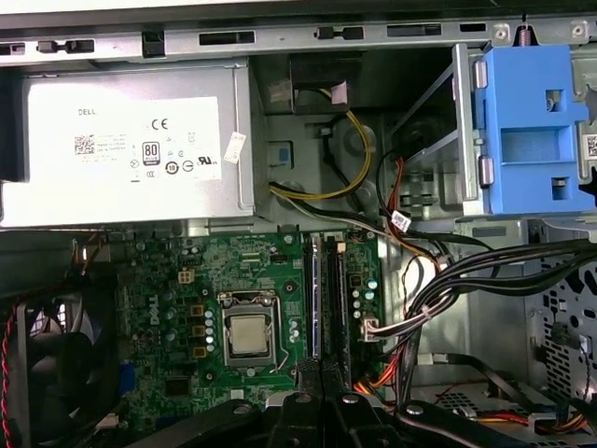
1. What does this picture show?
It shows the inside of an open Dell desktop computer, with a power supply, a motherboard, a fan, cables and a plastic drive holder, and a black gripper at the bottom edge.
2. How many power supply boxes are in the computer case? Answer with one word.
One
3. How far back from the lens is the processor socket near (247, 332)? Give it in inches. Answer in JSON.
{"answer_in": 12.6}
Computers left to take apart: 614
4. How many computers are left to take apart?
614 computers
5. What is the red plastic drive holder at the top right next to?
The plastic drive holder at the top right is blue, not red, and it sits next to a metal bracket.
